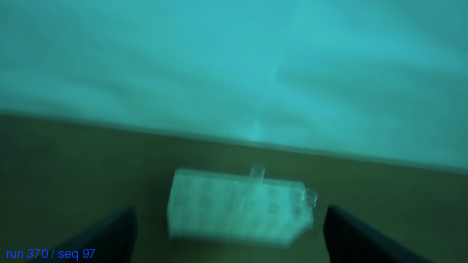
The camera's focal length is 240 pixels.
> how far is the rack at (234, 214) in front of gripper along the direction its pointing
15.1 centimetres ahead.
